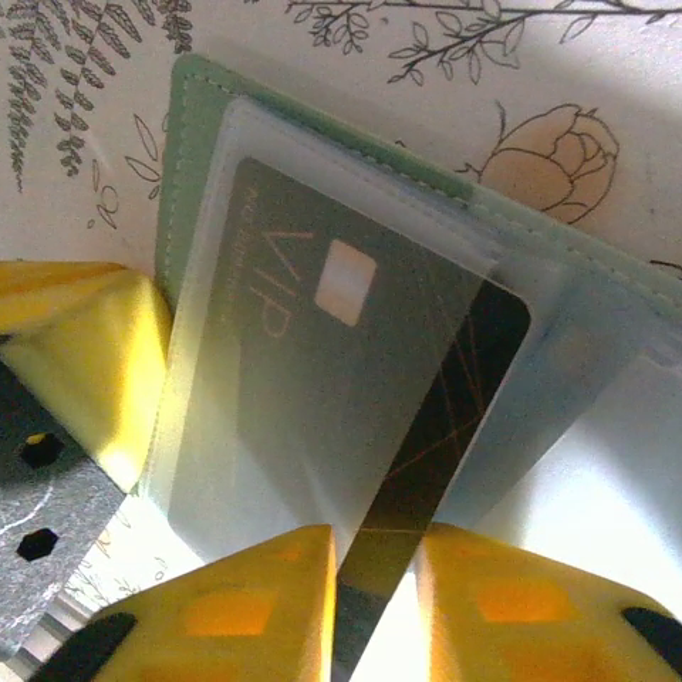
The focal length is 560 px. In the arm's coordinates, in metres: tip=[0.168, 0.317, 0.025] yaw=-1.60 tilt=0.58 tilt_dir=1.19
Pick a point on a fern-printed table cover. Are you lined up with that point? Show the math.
Fern-printed table cover: at (650, 121)
Where the gripper would land: (374, 552)
Gap right in the picture ≈ 0.034 m
Gap up in the picture ≈ 0.066 m
Picture right, in the arm's axes = (cos(yaw), sin(yaw)) = (cos(-1.60), sin(-1.60)) = (-0.029, -1.000)
Picture up, in the arm's axes = (-sin(yaw), cos(yaw)) = (1.000, -0.029)
Move = gap right × picture right + gap up × picture up = 0.034 × (-0.029, -1.000) + 0.066 × (1.000, -0.029) = (0.065, -0.036) m
Goal = tip + move = (0.168, 0.317) + (0.065, -0.036) = (0.233, 0.281) m
Length of the move = √(0.065² + (-0.036)²) = 0.074 m
Lined up (within 0.02 m)? 0.074 ≥ 0.02, so no
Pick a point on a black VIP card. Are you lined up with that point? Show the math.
Black VIP card: at (355, 351)
Where the gripper would land: (374, 552)
Gap right in the picture ≈ -0.002 m
Gap up in the picture ≈ 0.035 m
Picture right, in the arm's axes = (cos(yaw), sin(yaw)) = (cos(-1.60), sin(-1.60)) = (-0.029, -1.000)
Picture up, in the arm's axes = (-sin(yaw), cos(yaw)) = (1.000, -0.029)
Move = gap right × picture right + gap up × picture up = -0.002 × (-0.029, -1.000) + 0.035 × (1.000, -0.029) = (0.035, 0.001) m
Goal = tip + move = (0.168, 0.317) + (0.035, 0.001) = (0.203, 0.318) m
Length of the move = √(0.035² + 0.001²) = 0.035 m
Lined up (within 0.02 m)? 0.035 ≥ 0.02, so no
